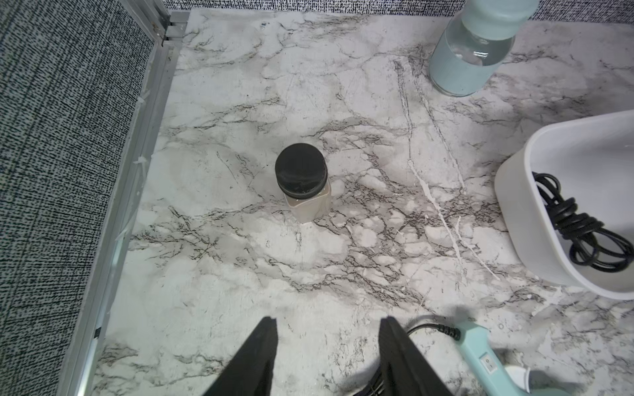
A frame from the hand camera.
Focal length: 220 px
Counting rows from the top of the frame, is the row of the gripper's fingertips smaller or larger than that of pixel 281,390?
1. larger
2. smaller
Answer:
2.
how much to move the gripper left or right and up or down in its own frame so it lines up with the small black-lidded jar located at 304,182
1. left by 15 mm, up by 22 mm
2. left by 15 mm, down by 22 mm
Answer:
1.
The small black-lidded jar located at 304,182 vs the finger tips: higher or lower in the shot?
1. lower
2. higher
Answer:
2.
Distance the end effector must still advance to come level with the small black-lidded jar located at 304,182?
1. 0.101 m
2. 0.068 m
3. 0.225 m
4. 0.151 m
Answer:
1.
